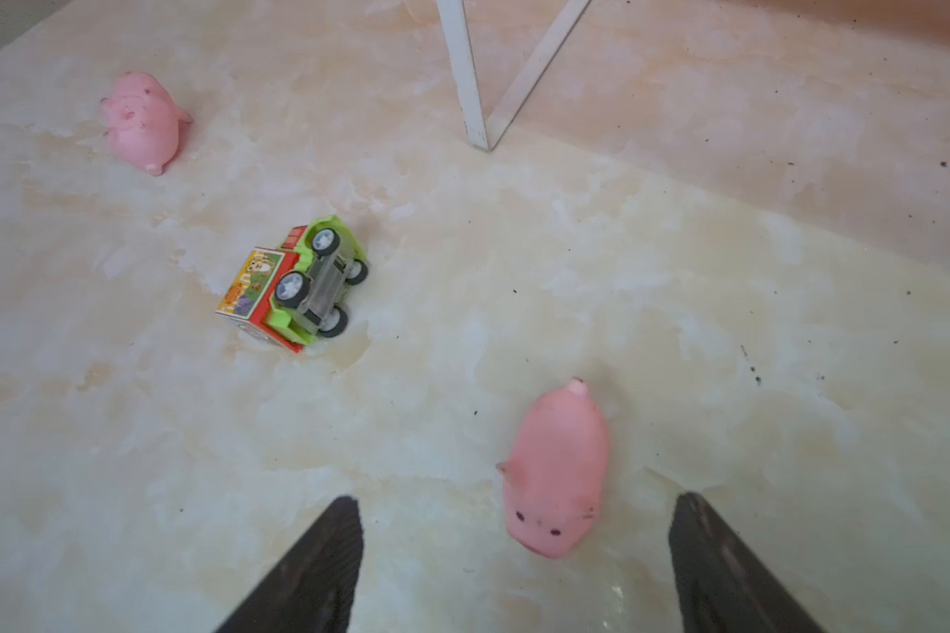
<question>To drag a selection box from the center of the yellow-green truck seen at (303, 290) to the center of the pink pig seen at (552, 468) in top-origin pixel coordinates, would the y displacement be positive or negative?</question>
<answer>positive</answer>
<question>In standard pixel coordinates, does the yellow-green truck seen at (303, 290) have a smaller x-coordinate than the pink pig seen at (552, 468)?</question>
<answer>yes</answer>
<question>If an outpainting tool extended the scene outward past the pink pig seen at (552, 468), away from the yellow-green truck seen at (303, 290), which border would grow, left or right?</question>
<answer>right</answer>
